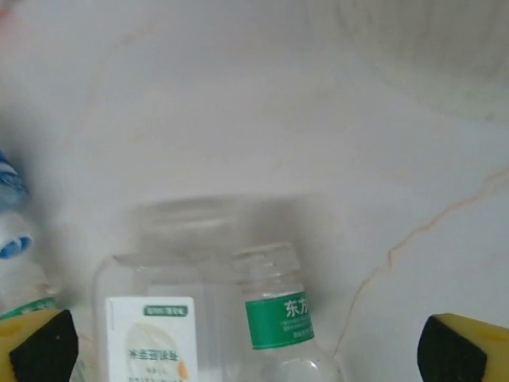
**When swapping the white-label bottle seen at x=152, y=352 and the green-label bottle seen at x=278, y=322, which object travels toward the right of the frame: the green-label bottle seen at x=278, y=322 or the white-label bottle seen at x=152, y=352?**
the white-label bottle

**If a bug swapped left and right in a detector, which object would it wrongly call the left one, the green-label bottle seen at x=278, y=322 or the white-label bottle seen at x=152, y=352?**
the green-label bottle

